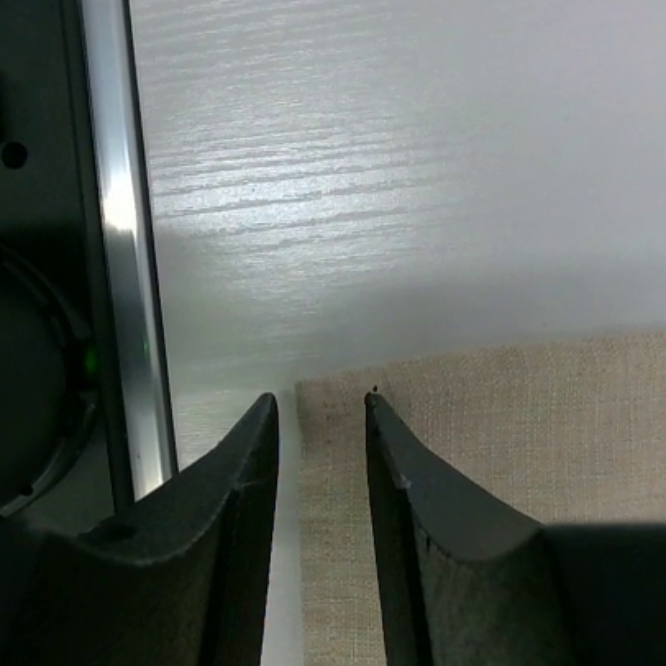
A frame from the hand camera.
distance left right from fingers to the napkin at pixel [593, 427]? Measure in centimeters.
right by 6.9 cm
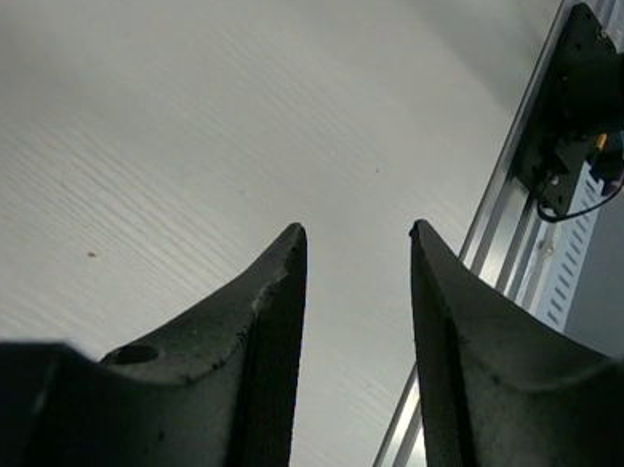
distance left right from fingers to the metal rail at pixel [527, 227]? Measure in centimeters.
right by 13.4 cm
